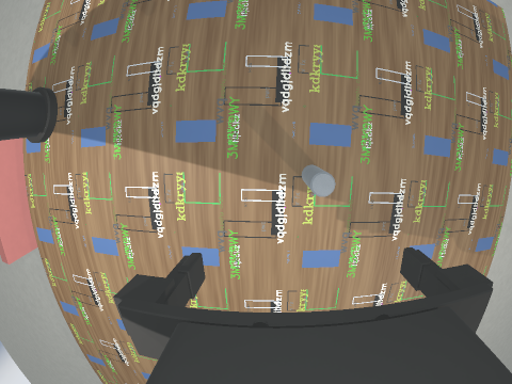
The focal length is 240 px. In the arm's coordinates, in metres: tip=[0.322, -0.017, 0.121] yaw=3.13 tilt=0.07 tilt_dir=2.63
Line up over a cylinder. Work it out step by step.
Cylinder: pixel (318, 180)
Where the gripper would land: (283, 190)
Gap right in the picture ≈ 0.029 m
Gap up in the picture ≈ 0.023 m
Picture right, in the arm's axes = (cos(yaw), sin(yaw)) = (cos(3.13), sin(3.13)) = (-1.000, 0.012)
Picture up, in the arm's axes = (-sin(yaw), cos(yaw)) = (-0.012, -1.000)
Move = gap right × picture right + gap up × picture up = 0.029 × (-1.000, 0.012) + 0.023 × (-0.012, -1.000) = (-0.029, -0.023) m
Goal = tip + move = (0.322, -0.017) + (-0.029, -0.023) = (0.293, -0.040) m
Length of the move = √((-0.029)² + (-0.023)²) = 0.037 m
Lined up to begin with (within 0.02 m)? 0.037 ≥ 0.02, so no
